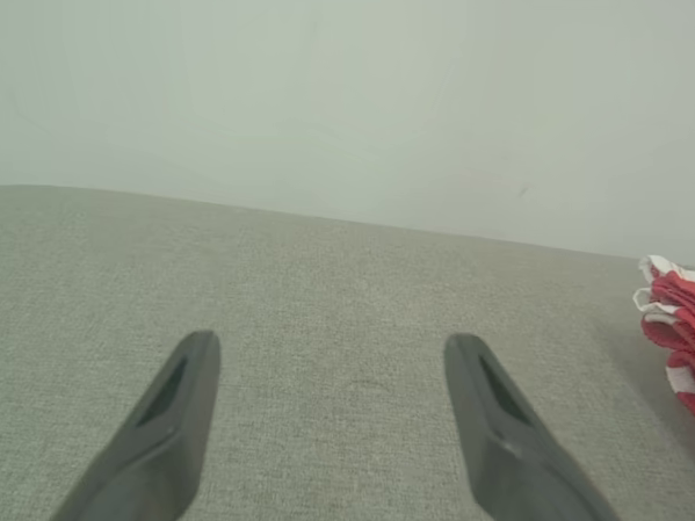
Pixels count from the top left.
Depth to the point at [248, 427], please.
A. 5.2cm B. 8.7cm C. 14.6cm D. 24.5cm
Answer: D
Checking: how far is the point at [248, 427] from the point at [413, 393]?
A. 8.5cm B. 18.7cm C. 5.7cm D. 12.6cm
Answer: A
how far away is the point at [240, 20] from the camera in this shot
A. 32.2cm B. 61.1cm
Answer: B
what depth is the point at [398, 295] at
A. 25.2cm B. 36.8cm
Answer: B
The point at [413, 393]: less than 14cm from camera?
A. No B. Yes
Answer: A
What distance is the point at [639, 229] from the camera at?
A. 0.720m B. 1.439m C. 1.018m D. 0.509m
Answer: A
